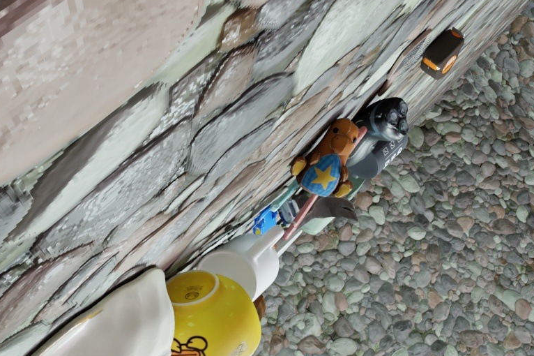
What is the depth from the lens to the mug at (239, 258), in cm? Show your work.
Edges: (281, 227), (246, 292)
Real size across the line of sight ≈ 8.5 cm
Size in pixels = sqrt((281 - 246)^2 + (292 - 227)^2) = 74 px
Focal length ≈ 640 px
Distance = focal length * real size / size in pixels = 640 * 8.5 / 74 = 73.5 cm
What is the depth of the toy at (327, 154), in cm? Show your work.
Edges: (339, 118), (339, 197)
Real size across the line of sight ≈ 8.7 cm
Size in pixels = 197 - 118 = 79 px
Distance = focal length * real size / size in pixels = 640 * 8.7 / 79 = 70.5 cm
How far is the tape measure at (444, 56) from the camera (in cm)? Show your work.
Edges: (459, 30), (426, 74)
Real size across the line of sight ≈ 7.5 cm
Size in pixels = sqrt((459 - 426)^2 + (74 - 30)^2) = 55 px
Distance = focal length * real size / size in pixels = 640 * 7.5 / 55 = 87.3 cm
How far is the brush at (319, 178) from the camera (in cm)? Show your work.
Edges: (366, 128), (283, 239)
Real size across the line of sight ≈ 16.9 cm
Size in pixels = sqrt((366 - 283)^2 + (239 - 128)^2) = 139 px
Distance = focal length * real size / size in pixels = 640 * 16.9 / 139 = 77.8 cm
